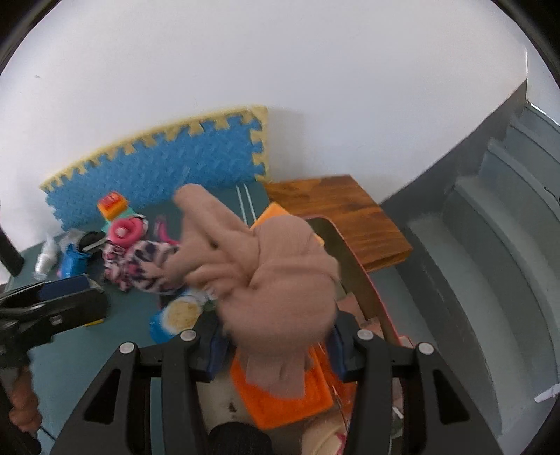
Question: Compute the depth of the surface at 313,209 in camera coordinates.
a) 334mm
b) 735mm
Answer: a

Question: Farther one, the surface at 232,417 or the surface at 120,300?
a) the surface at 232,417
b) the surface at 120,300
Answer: b

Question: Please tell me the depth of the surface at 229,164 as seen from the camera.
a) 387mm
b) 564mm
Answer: a

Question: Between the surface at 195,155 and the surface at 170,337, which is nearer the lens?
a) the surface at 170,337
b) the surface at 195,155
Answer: a

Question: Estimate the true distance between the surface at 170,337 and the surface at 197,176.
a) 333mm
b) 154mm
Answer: a

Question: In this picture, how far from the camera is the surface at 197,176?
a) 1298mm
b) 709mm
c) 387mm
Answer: c

